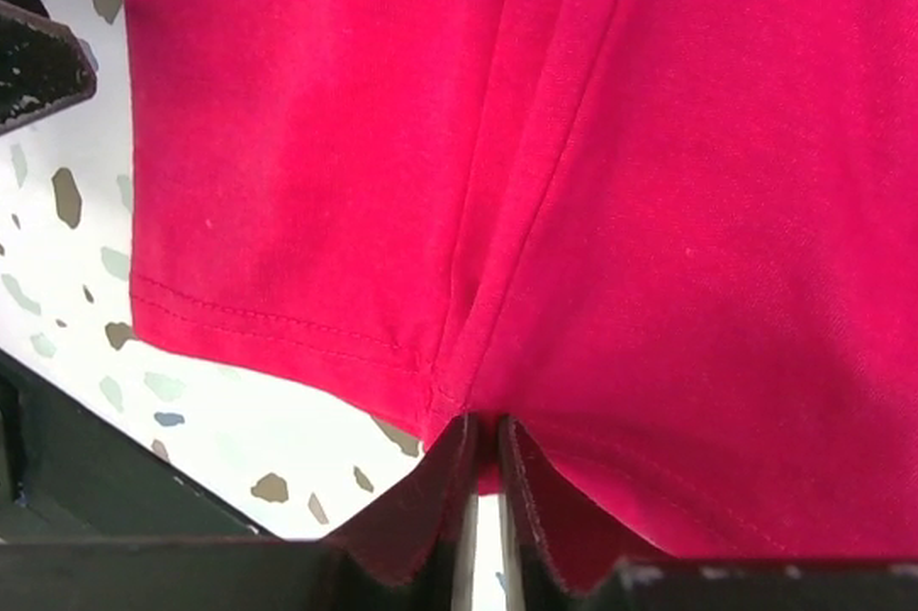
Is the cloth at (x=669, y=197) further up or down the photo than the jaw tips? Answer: The cloth at (x=669, y=197) is further up in the photo.
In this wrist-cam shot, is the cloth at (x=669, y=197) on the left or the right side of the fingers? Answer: Easy: right.
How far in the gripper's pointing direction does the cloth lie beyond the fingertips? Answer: Something like 2.0 centimetres.
